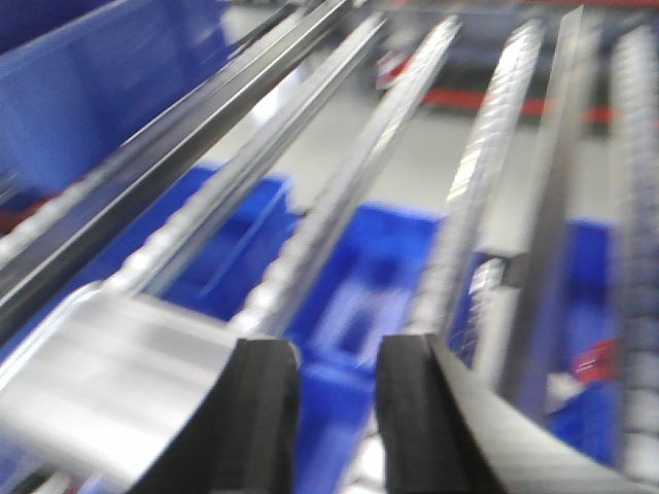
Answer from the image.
Say the depth of the point at (76, 390). [metres] A rough figure will do. Reply in plain English.
The point at (76, 390) appears at a camera distance of 0.37 meters.
Say the depth of the point at (345, 316). [metres] A rough figure will do. Reply in plain English.
The point at (345, 316) appears at a camera distance of 1.08 meters.
Say the depth of the point at (283, 190). [metres] A rough figure will do. Reply in plain English.
The point at (283, 190) appears at a camera distance of 1.16 meters.
